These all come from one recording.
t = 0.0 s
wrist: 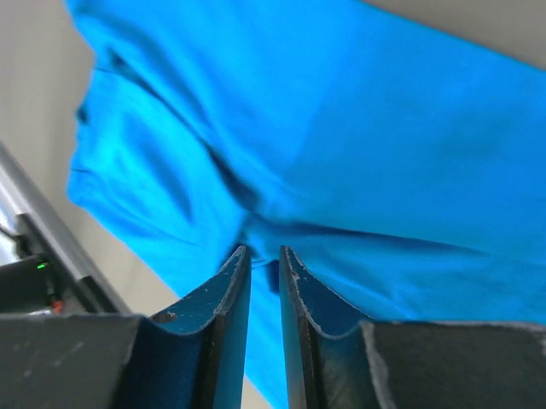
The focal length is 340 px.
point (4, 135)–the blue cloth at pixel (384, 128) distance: 51 centimetres
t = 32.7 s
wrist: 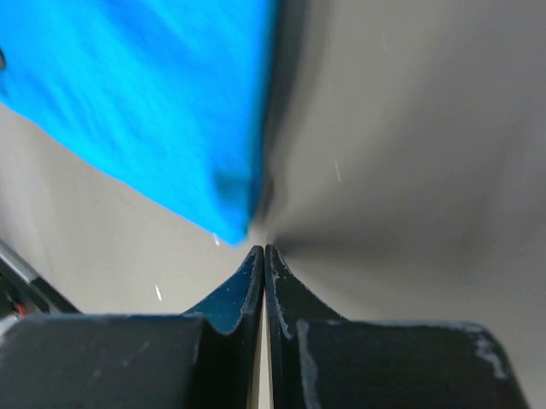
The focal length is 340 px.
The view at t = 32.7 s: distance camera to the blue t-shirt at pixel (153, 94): 14 centimetres
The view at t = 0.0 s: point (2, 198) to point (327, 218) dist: 53 centimetres
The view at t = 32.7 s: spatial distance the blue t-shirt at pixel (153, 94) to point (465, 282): 14 centimetres
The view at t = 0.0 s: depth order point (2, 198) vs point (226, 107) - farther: point (2, 198)
